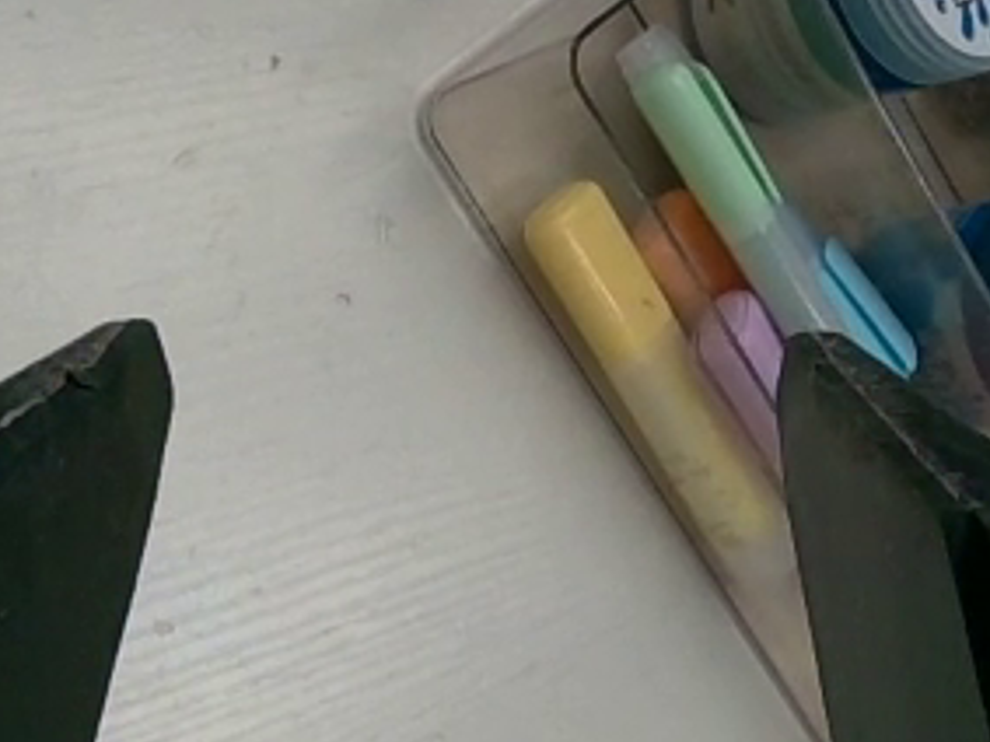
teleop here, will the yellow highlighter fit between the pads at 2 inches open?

Yes.

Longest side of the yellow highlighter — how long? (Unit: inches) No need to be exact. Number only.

4

